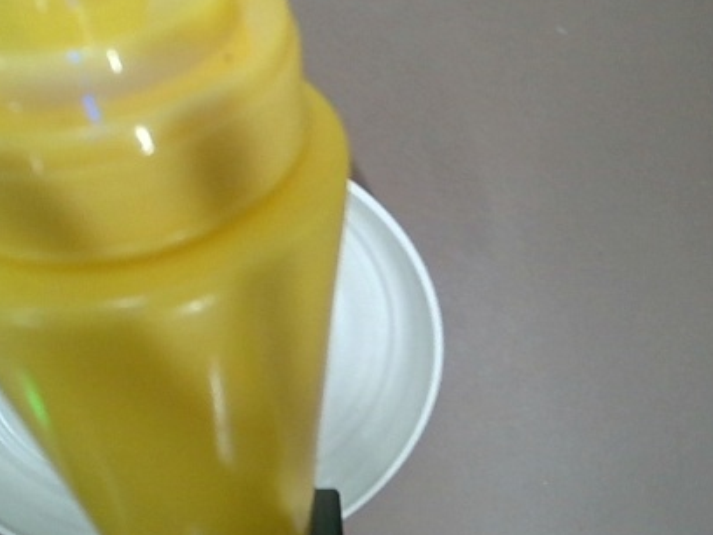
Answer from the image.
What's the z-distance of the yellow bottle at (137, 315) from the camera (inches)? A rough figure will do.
approximately 4 inches

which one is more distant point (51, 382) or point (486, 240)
point (486, 240)

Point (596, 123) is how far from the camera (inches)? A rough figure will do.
approximately 11 inches

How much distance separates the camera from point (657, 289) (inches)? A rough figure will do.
approximately 12 inches

